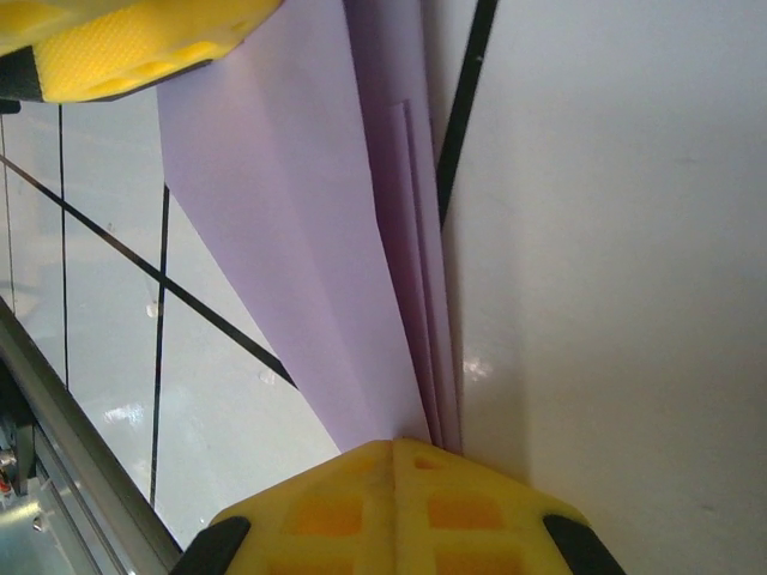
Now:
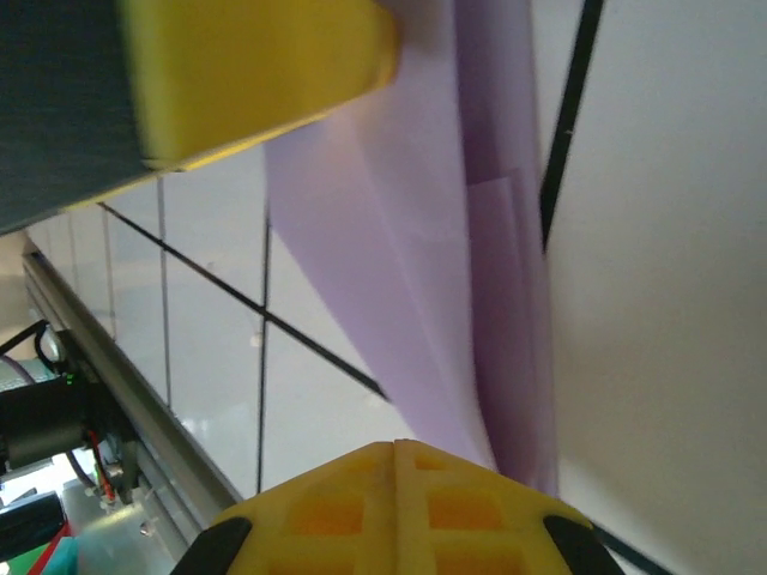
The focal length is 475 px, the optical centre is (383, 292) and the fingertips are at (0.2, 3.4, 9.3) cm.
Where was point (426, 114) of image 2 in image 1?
[320, 32]
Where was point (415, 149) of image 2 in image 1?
[309, 74]
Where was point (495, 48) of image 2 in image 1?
out of view
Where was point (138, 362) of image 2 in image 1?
[37, 337]
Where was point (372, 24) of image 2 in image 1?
out of view
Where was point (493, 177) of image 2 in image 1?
[386, 105]
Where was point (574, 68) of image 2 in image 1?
out of view
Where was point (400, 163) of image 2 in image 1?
[295, 92]
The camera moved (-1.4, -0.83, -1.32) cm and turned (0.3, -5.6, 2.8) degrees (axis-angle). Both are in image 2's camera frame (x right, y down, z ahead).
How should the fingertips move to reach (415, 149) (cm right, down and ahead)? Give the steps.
Match in image 1: (309, 74)
Lens distortion: small
Without the rotation = (309, 74) rotated by (-0.3, 5.6, -2.8) degrees = (346, 82)
Disparity in x = 346 - 415 = -69 px
Pixels from centre = 346 - 383 = -37 px
Depth = (focal length × move right - pixels from centre × move ahead) / disparity = (475 × (-1.4) - (-37) × (-1.32)) / (-69) = (-665 - 48.84) / (-69) = -713.84 / (-69) = 10.3 cm
Right of the camera = (x - centre x) × depth / focal length = (415 - 383) × 10.3 / 475 = 0.7 cm
Down from the camera = (y - centre y) × depth / focal length = (149 - 292) × 10.3 / 475 = -3.1 cm
From the fingertips = (right, down, depth) - fingertips = (0.7, -3.1, 10.3) - (0.2, 3.4, 9.3) = (0.5, -6.5, 1.0) cm
Would closing now pinch that exact spot? no
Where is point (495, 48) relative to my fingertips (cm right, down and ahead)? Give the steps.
Match in image 1: out of view, so can't triangulate
Depth ≈ 9.4 cm
Right of the camera = (x - centre x) × depth / focal length = (495 - 383) × 9.4 / 475 = 2.2 cm
Down from the camera = (y - centre y) × depth / focal length = (48 - 292) × 9.4 / 475 = -4.8 cm
From the fingertips = (right, down, depth) - fingertips = (2.2, -4.8, 9.4) - (0.2, 3.4, 9.3) = (2.0, -8.2, 0.1) cm
Would closing now pinch that exact spot? no
